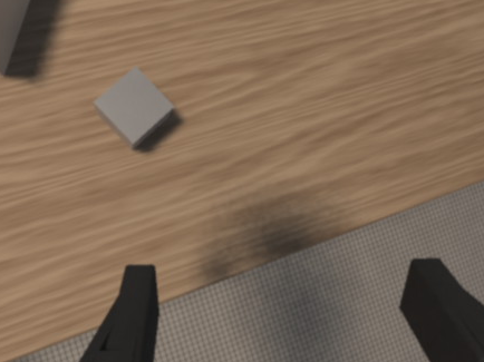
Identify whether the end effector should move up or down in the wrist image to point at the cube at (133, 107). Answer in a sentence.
Shift up, then it points at the cube at (133, 107).

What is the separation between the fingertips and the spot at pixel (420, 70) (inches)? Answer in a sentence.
I'd put it at 9.2 inches.

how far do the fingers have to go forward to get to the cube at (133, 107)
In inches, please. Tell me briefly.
4.6 inches or so.

